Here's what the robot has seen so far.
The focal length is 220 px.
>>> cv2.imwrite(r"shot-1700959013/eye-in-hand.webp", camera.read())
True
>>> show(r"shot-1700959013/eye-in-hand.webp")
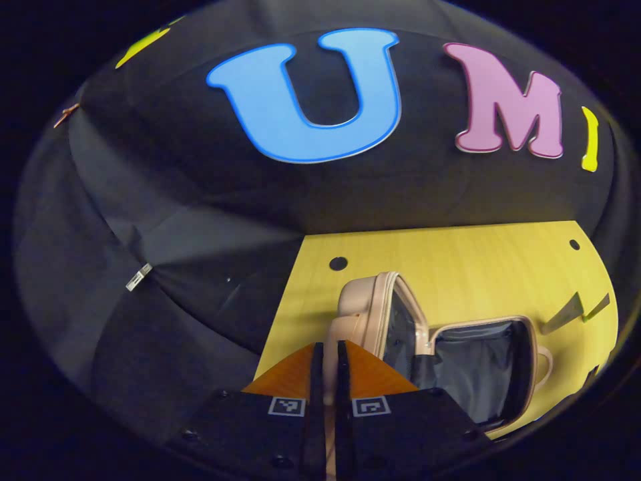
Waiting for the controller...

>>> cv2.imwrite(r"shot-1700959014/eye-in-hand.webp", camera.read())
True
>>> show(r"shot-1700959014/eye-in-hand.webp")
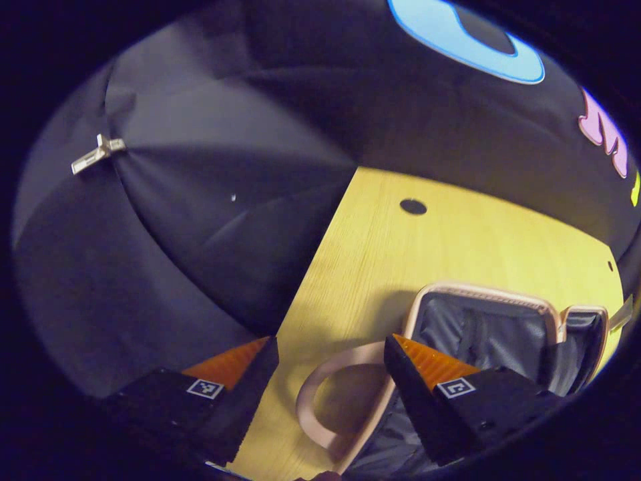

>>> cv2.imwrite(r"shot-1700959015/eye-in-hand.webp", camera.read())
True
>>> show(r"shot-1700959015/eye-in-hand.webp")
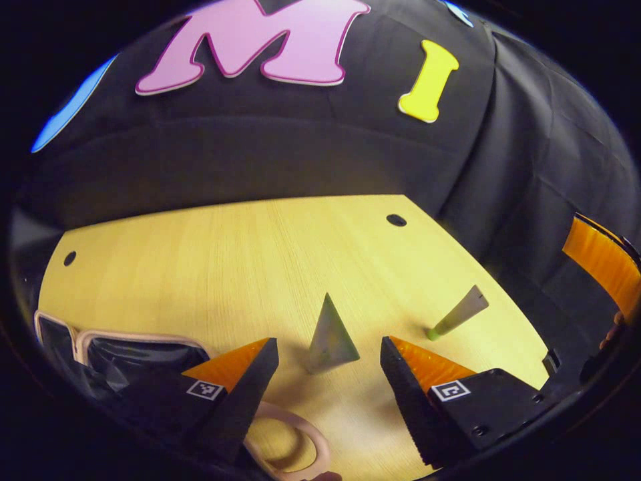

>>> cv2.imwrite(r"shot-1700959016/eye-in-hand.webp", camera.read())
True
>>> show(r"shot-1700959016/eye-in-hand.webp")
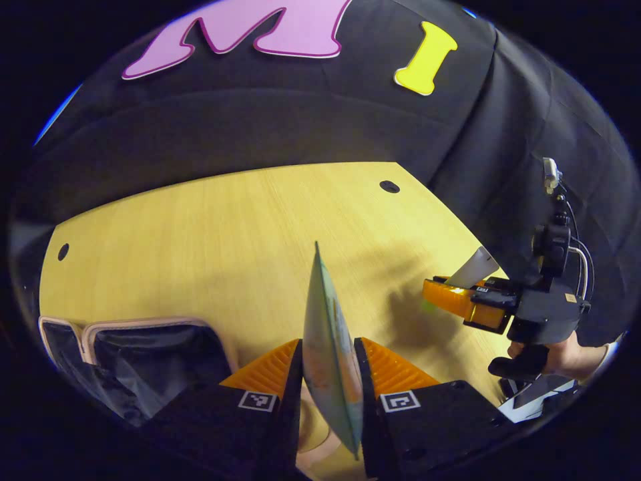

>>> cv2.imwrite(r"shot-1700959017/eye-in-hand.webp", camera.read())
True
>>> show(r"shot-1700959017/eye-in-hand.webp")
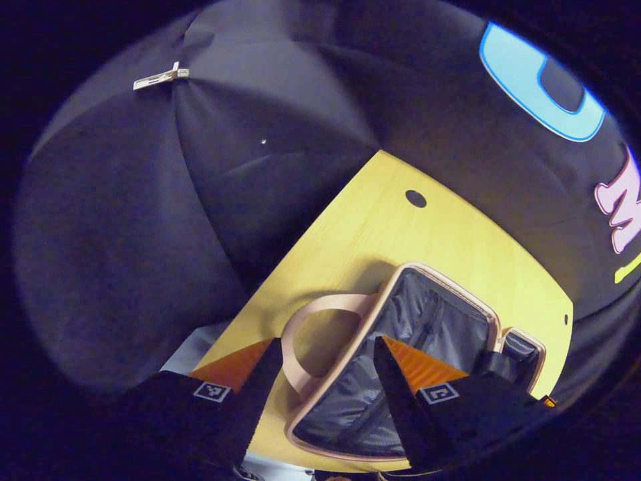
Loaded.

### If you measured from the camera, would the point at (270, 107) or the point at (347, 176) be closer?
the point at (270, 107)

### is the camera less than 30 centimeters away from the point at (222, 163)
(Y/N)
N

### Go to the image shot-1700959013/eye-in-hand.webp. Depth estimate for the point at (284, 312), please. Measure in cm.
50.3 centimeters

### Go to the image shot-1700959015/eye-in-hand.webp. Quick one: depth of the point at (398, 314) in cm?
29.8 centimeters

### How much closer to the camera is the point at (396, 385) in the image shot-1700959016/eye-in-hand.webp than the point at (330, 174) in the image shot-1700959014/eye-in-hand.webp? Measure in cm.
34.7 centimeters

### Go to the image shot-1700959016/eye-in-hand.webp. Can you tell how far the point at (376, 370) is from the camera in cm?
8.8 centimeters

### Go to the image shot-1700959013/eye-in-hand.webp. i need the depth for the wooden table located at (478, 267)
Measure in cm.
42.0 centimeters

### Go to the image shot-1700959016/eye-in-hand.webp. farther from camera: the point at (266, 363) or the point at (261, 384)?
the point at (266, 363)

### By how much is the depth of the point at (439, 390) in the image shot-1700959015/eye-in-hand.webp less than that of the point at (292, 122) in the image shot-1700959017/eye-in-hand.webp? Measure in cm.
34.7 centimeters

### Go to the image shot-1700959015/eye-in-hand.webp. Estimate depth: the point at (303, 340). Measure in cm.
24.9 centimeters

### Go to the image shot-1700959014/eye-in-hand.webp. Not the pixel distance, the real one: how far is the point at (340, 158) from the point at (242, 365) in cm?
41.9 centimeters

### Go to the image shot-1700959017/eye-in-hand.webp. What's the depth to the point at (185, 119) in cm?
26.8 centimeters

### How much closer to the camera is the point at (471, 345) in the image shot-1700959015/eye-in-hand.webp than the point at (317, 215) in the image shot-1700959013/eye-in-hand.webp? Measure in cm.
29.9 centimeters

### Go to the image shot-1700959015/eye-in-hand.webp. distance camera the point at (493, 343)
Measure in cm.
26.0 centimeters

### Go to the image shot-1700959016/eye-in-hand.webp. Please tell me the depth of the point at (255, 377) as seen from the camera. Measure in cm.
8.2 centimeters

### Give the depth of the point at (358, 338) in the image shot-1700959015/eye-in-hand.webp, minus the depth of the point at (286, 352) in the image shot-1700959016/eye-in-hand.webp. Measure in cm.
14.6 centimeters

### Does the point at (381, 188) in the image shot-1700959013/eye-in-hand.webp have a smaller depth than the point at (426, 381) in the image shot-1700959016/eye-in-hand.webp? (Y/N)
N

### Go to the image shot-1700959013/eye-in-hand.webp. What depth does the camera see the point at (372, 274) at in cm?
51.6 centimeters

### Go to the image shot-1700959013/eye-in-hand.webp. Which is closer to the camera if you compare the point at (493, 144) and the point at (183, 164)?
the point at (493, 144)

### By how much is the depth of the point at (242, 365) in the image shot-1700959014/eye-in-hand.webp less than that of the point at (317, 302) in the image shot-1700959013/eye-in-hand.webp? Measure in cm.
40.9 centimeters

